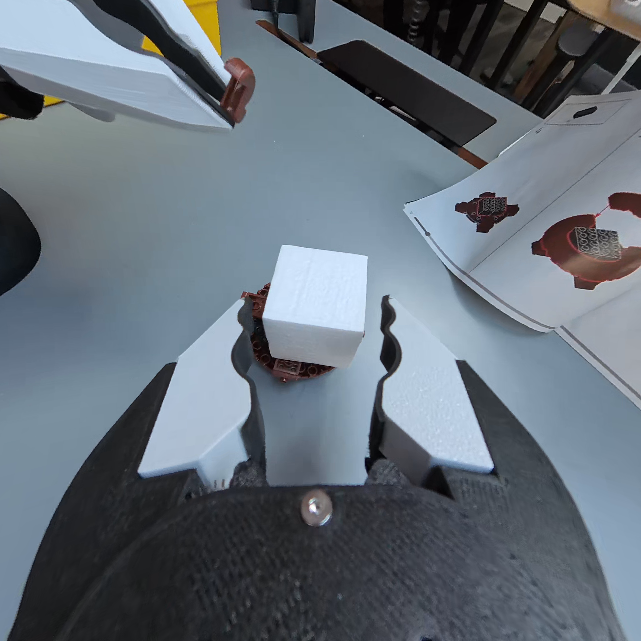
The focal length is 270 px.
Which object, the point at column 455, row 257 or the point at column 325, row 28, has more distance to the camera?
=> My answer is the point at column 325, row 28.
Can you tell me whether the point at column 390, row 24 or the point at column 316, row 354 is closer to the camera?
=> The point at column 316, row 354, I think.
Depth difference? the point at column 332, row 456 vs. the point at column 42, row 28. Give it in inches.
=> It's 3.6 inches farther away.
